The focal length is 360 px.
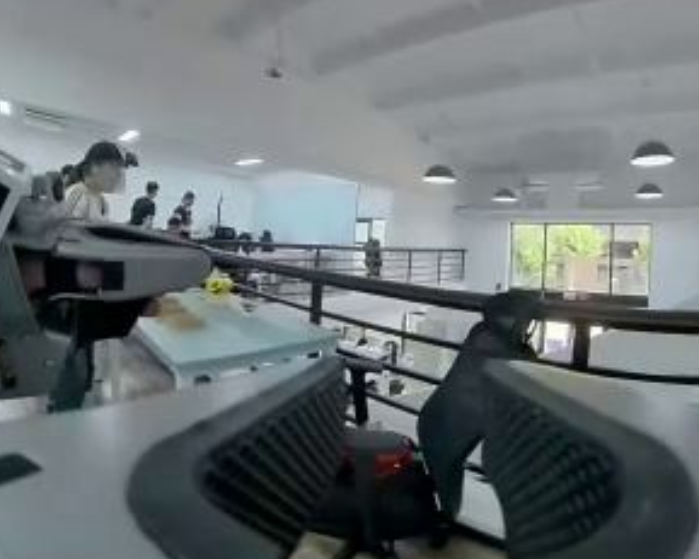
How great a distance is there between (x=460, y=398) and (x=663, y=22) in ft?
14.352

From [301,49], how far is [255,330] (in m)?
4.200

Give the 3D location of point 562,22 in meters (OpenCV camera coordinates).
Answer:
(2.298, -2.706, 2.851)

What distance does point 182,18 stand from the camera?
3447 millimetres

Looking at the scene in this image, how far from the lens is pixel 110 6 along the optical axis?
2.981m

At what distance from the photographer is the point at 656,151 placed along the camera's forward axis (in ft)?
9.755

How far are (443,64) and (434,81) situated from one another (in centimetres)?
56.9

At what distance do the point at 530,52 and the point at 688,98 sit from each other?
9.033 feet

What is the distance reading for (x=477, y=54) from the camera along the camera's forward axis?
3.860 metres

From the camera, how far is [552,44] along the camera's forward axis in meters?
3.320

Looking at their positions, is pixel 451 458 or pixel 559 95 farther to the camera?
pixel 559 95

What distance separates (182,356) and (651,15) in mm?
4807

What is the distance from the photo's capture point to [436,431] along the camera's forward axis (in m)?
1.287

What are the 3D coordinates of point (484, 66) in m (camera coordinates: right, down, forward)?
(1.817, -2.850, 4.130)

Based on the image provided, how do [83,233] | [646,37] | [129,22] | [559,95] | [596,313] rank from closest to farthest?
[83,233]
[596,313]
[646,37]
[129,22]
[559,95]

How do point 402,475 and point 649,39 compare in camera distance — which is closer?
point 402,475

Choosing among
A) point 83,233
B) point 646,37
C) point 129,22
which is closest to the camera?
point 83,233

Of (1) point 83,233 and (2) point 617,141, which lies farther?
(2) point 617,141

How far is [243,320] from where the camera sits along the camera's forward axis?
1886mm

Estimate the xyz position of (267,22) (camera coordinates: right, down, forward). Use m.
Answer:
(-1.015, -2.718, 3.343)

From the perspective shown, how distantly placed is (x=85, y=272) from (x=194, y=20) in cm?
475.9

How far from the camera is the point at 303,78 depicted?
5.098 meters

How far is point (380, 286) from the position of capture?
1763mm
